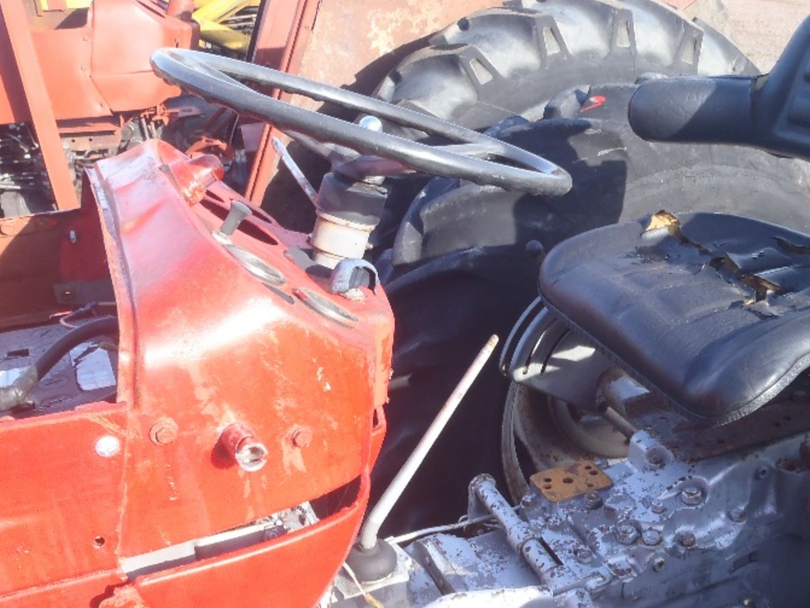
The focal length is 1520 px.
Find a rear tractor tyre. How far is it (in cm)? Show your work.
Pixel: (506, 233)
Endpoints: (375, 472), (661, 5)
Span in pixels = sqrt((661 - 375)^2 + (472 - 5)^2) = 548 px
Actual span: about 80.9 cm
Distance = focal length * actual span / span in pixels = 1520 * 80.9 / 548 = 224.4 cm
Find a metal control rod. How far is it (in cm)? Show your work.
Pixel: (422, 449)
Endpoints: (358, 546), (495, 336)
Span in pixels = sqrt((495 - 358)^2 + (546 - 336)^2) = 251 px
Actual span: about 27.0 cm
Distance = focal length * actual span / span in pixels = 1520 * 27.0 / 251 = 163.5 cm
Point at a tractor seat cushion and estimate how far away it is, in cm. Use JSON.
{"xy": [715, 304], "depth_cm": 193.3}
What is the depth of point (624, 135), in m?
2.21
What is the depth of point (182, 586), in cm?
141.4
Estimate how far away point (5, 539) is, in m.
1.35
